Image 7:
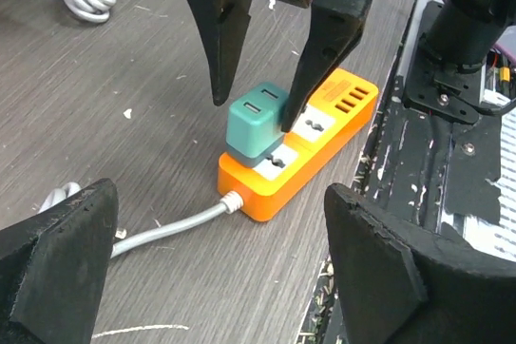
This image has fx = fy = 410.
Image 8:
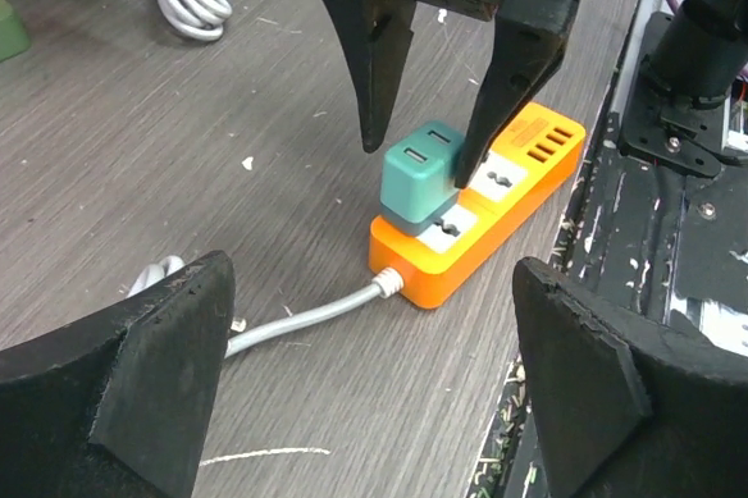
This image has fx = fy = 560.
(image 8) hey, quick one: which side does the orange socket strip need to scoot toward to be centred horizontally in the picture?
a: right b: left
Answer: b: left
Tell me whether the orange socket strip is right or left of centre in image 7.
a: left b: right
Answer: b: right
